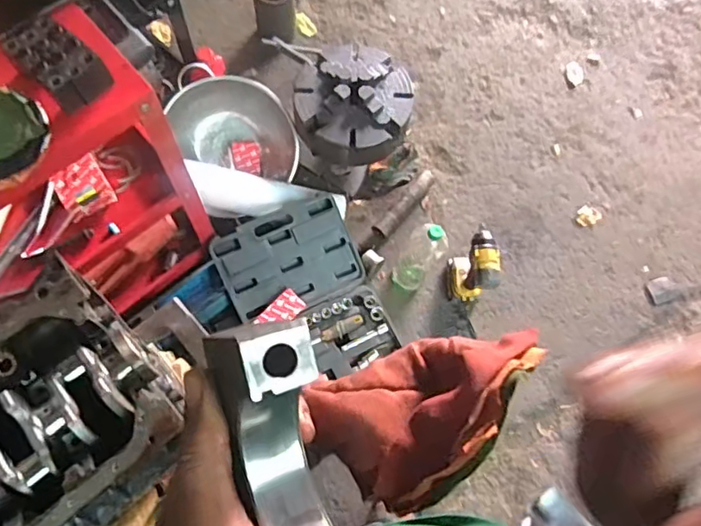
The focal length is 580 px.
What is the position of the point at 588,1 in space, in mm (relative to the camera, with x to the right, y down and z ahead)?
(834, -918, 2027)

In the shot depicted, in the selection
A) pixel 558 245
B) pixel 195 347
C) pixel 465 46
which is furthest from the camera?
pixel 465 46

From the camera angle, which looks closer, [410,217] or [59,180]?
[59,180]

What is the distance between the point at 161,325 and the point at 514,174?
3.654 feet

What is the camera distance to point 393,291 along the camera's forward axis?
1535 millimetres

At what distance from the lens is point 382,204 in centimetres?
162.5

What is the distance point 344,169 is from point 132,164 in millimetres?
617

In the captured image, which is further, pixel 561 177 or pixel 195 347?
pixel 561 177

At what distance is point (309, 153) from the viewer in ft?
5.391

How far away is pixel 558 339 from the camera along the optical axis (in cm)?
155.3

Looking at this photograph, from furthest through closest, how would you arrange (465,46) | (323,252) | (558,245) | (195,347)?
(465,46) > (558,245) > (323,252) > (195,347)

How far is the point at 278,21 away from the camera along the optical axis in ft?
5.718

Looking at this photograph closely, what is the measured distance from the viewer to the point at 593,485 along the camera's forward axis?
0.590 ft

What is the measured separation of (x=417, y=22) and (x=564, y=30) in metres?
0.519

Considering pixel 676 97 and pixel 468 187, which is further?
pixel 676 97

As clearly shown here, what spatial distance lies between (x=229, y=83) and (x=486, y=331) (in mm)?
957

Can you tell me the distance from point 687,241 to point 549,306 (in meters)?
0.517

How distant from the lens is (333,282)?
1.485 meters

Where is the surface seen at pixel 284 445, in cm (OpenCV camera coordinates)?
(-2.7, 7.5, 23.6)

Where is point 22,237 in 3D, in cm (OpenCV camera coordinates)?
(-63.6, -4.9, 111.3)

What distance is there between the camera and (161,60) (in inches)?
66.98

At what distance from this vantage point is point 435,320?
153.3 centimetres

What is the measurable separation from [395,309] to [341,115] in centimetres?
51.9
